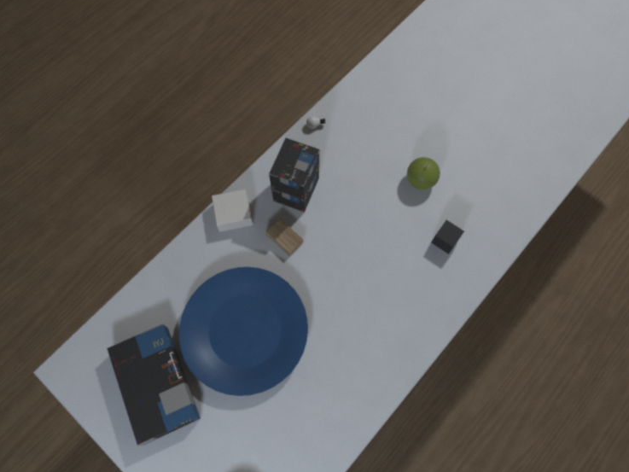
So how far away from us is the block located at (284, 236) in this picture in cm?
=> 98.6 centimeters
depth of the point at (368, 375)
Report lengths in cm.
=> 91.9 centimeters
Nearer to camera: the point at (395, 175), or the box located at (153, 384)?
=> the box located at (153, 384)
